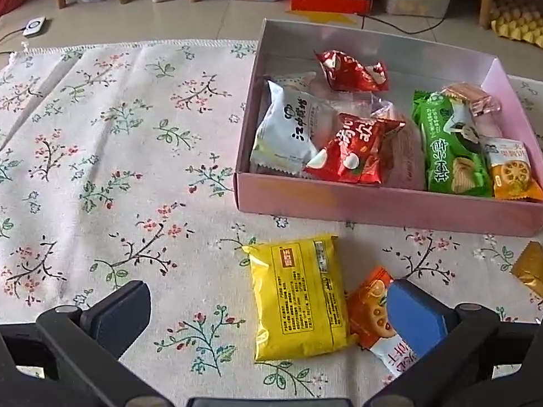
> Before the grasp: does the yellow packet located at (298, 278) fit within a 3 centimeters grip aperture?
No.
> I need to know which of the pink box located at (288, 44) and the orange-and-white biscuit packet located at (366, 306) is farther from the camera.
pink box
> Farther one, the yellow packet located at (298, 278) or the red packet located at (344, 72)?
red packet
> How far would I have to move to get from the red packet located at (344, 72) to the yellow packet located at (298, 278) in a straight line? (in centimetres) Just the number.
20.5
